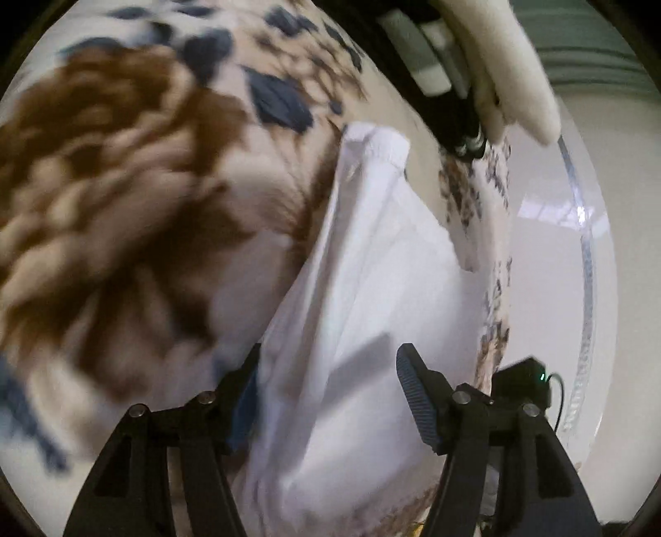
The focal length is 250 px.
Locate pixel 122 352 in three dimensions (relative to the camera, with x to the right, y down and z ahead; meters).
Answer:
(-0.091, 0.032, 0.077)

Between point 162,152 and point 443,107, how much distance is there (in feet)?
0.940

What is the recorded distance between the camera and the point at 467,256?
1.007 feet

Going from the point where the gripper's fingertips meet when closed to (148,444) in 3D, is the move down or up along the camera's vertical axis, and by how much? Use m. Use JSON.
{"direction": "down", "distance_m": 0.020}

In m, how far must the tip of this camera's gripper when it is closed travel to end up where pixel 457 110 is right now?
0.293

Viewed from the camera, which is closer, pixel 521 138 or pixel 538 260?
pixel 538 260

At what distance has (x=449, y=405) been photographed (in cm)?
7.6

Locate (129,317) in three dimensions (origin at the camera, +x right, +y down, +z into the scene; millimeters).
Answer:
(-86, 16, 81)

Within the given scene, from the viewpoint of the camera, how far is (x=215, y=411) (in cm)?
7.1

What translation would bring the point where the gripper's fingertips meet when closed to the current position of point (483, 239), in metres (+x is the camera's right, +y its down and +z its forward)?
(0.251, -0.101, 0.233)

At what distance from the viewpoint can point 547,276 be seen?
1.642 ft

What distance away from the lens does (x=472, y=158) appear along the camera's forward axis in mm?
293

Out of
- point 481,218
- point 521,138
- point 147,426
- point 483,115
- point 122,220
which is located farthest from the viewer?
point 521,138

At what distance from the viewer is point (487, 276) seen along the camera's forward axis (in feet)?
1.229

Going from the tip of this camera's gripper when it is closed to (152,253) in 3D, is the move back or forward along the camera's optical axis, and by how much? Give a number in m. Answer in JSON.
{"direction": "back", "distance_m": 0.042}

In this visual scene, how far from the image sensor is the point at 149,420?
61 mm

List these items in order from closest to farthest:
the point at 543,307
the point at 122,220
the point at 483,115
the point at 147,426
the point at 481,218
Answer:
the point at 147,426
the point at 122,220
the point at 483,115
the point at 481,218
the point at 543,307

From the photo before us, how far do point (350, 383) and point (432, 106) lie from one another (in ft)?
0.975

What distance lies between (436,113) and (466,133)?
0.052 m

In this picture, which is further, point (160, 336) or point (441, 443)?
point (160, 336)

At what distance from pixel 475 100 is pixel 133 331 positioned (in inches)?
15.21

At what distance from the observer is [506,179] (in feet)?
1.884

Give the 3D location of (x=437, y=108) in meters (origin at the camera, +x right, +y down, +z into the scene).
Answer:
(0.122, -0.199, 0.227)

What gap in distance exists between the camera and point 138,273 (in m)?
0.084

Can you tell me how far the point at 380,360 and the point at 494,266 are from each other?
38.5 centimetres

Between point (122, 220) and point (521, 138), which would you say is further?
point (521, 138)

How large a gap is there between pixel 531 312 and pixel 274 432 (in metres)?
0.688
